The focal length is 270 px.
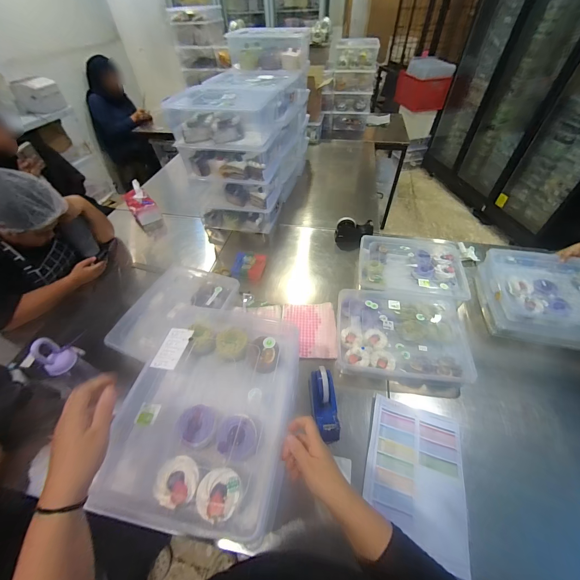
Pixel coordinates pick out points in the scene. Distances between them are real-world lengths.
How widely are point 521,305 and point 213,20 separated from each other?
2.28m

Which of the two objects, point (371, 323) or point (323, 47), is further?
point (323, 47)

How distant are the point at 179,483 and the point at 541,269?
3.647ft

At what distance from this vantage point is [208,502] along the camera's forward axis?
1.258 feet

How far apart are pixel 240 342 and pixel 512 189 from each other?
2362 millimetres

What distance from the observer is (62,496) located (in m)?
0.29

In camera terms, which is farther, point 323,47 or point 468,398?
point 323,47

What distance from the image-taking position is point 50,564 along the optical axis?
10.46 inches

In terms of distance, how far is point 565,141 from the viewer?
1.60 m

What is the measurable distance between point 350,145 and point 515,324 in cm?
172.7

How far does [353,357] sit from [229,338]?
0.35m

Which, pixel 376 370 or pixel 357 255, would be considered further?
pixel 357 255

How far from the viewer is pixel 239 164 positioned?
0.99m

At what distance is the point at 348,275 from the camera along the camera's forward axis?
101.1 centimetres

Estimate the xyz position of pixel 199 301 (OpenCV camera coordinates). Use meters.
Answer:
(-0.301, 0.038, 0.883)

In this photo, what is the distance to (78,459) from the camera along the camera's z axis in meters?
0.31

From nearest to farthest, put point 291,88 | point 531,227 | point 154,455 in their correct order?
point 154,455 < point 291,88 < point 531,227

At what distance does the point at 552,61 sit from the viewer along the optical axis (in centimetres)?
173.4

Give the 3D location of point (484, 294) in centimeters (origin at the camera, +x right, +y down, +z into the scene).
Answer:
(63.4, 1.6, 86.3)

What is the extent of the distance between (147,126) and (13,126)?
0.83 m

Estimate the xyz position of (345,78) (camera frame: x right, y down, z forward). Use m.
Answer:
(0.360, -1.383, 1.731)

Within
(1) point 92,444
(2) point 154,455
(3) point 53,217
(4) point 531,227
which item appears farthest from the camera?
(4) point 531,227

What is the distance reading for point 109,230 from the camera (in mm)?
1164
